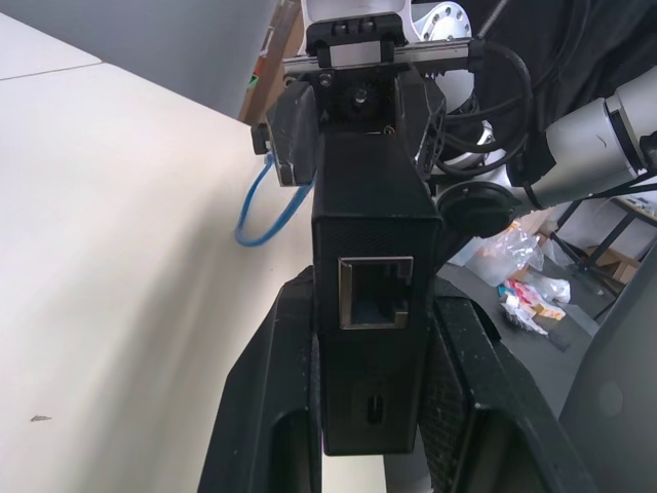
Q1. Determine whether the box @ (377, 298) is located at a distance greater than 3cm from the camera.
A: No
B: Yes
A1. B

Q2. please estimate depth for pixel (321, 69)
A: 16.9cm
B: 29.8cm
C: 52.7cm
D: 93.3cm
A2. A

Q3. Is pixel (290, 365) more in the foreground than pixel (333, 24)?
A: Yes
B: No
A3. A

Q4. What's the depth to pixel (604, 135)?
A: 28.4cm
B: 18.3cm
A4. A

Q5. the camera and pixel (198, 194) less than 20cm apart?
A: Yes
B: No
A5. B

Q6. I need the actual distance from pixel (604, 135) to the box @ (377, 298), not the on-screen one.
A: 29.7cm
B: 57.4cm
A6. A

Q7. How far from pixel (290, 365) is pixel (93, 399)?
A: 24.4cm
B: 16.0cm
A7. B

